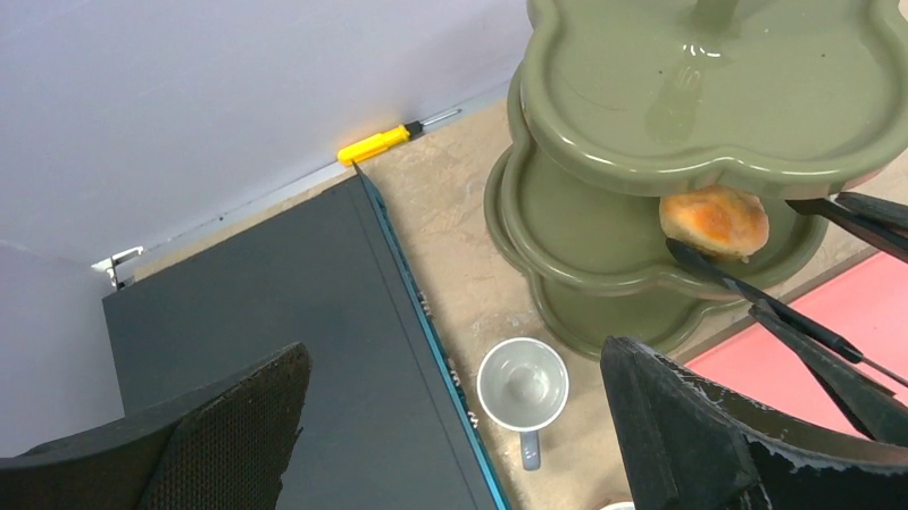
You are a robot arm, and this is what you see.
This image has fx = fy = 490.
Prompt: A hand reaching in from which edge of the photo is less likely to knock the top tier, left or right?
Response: left

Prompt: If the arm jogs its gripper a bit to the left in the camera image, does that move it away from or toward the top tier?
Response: away from

